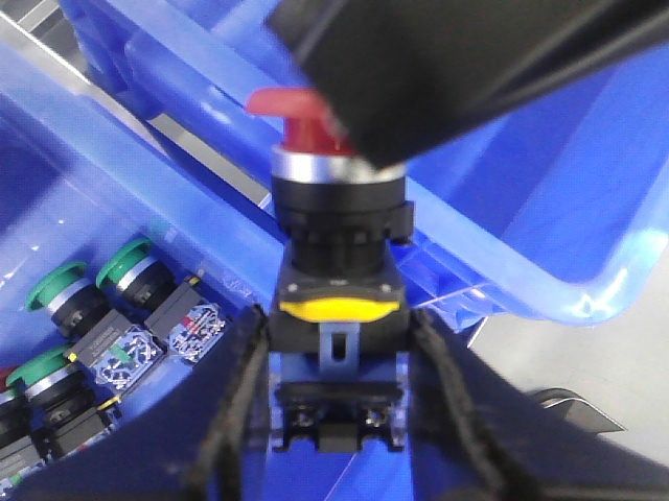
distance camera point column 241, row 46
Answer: Approximately 364 millimeters
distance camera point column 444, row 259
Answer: Approximately 201 millimeters
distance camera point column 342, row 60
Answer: Approximately 81 millimeters
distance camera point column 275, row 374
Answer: Approximately 112 millimeters
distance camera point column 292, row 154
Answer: Approximately 101 millimeters
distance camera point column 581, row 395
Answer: Approximately 1049 millimeters
